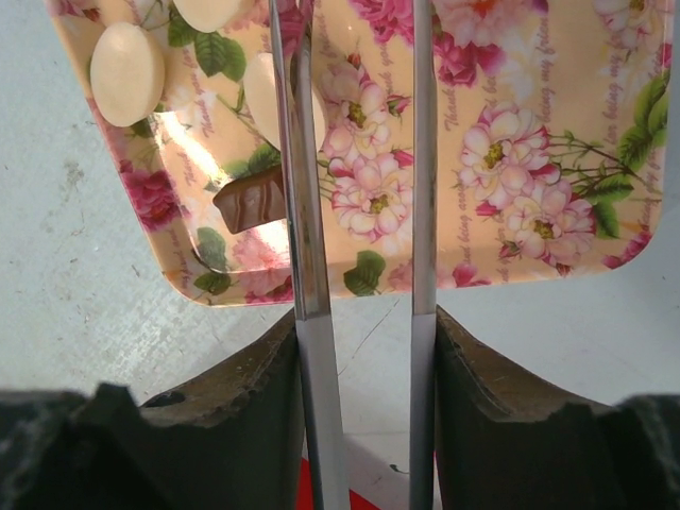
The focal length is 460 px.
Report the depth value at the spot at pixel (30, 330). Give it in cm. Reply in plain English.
Seen from the camera, the spot at pixel (30, 330) lies at a depth of 29.2 cm.

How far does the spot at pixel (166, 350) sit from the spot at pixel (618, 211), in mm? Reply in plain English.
The distance from the spot at pixel (618, 211) to the spot at pixel (166, 350) is 243 mm.

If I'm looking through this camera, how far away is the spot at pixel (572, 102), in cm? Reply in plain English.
The spot at pixel (572, 102) appears at a camera distance of 16.1 cm.

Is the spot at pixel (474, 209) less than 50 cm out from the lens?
yep

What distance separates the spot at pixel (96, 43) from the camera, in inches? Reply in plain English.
From the viewpoint of this photo, the spot at pixel (96, 43) is 7.5 in away.

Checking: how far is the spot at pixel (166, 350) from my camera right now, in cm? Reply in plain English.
From the lens, the spot at pixel (166, 350) is about 27.2 cm away.

